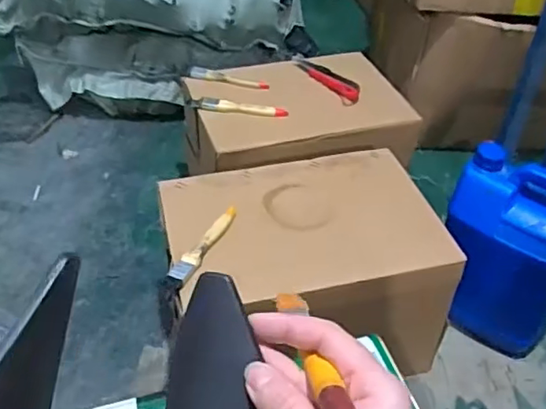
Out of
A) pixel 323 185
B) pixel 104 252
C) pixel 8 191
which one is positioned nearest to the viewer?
pixel 323 185

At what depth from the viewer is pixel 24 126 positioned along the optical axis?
1.305 metres

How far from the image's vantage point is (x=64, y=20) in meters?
1.155

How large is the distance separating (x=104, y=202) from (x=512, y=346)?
0.762m

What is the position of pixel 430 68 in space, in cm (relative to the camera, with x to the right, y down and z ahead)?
(30.6, -26.4, 111.8)

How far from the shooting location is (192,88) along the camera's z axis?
0.976 m

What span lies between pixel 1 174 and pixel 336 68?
70.7 centimetres

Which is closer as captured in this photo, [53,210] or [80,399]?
[80,399]

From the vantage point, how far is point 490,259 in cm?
84.1

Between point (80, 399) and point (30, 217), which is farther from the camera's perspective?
point (30, 217)

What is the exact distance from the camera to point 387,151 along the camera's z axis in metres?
0.877

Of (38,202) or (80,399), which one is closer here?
(80,399)

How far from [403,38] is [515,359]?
63.4cm

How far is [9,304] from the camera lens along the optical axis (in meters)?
0.974

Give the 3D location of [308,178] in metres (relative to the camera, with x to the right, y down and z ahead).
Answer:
(0.051, -0.037, 0.815)

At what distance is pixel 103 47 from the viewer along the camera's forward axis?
1.249 m

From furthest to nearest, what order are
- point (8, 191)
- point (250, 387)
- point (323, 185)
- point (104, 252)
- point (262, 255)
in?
point (8, 191), point (104, 252), point (323, 185), point (262, 255), point (250, 387)

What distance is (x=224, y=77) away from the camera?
3.276 ft

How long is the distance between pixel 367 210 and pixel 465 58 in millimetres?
469

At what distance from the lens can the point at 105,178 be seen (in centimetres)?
117.1

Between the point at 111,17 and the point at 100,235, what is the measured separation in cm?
43.8

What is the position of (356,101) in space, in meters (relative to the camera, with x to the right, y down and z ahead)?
(0.139, -0.172, 0.957)

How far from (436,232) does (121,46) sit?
830mm
